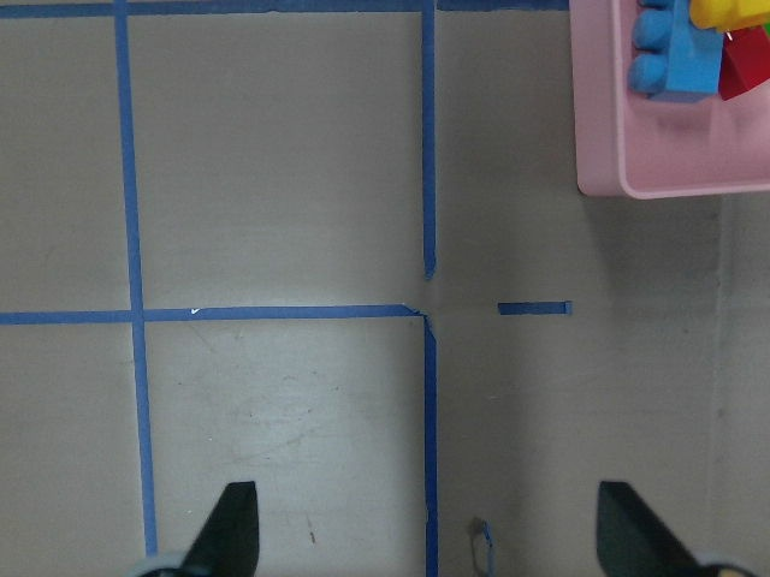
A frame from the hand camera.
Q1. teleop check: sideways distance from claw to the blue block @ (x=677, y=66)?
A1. 19.8 cm right.

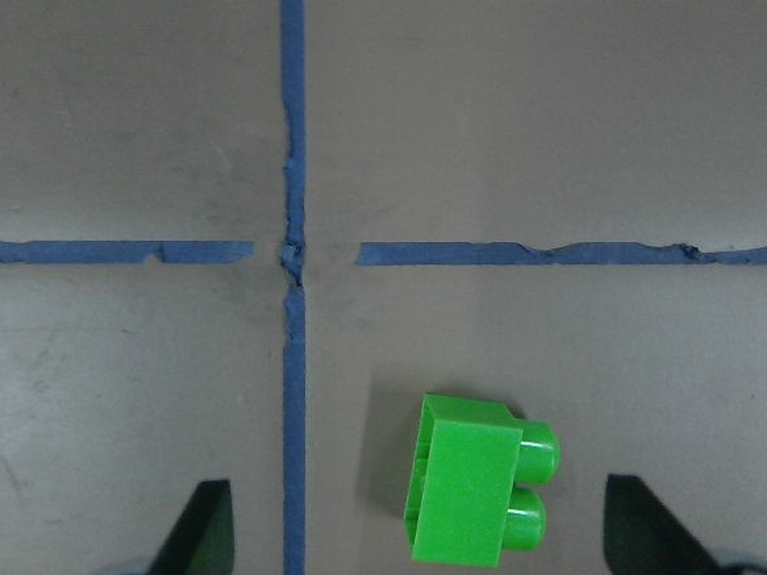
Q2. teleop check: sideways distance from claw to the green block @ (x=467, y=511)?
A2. 2.9 cm right.

